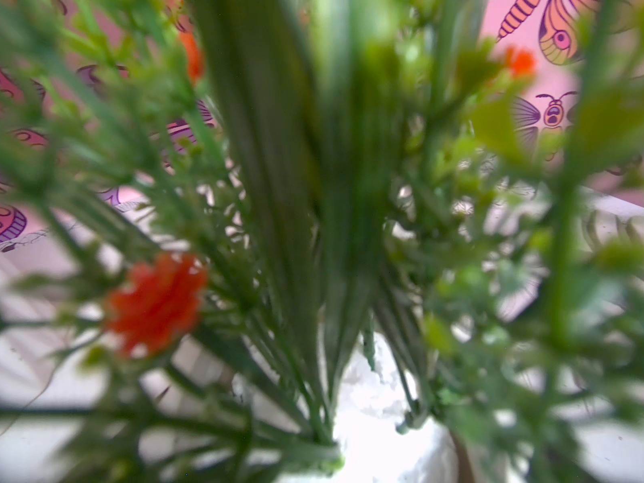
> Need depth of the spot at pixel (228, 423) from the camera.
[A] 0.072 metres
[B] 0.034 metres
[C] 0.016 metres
[A]
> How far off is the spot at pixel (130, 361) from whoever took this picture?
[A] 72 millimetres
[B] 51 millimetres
[B]
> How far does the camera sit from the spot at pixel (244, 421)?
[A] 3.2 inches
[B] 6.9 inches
[A]
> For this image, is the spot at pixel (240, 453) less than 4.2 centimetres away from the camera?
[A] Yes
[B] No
[B]
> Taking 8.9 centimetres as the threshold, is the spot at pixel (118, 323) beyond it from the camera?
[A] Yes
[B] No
[B]
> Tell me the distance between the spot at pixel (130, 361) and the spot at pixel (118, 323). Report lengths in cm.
0.7 centimetres
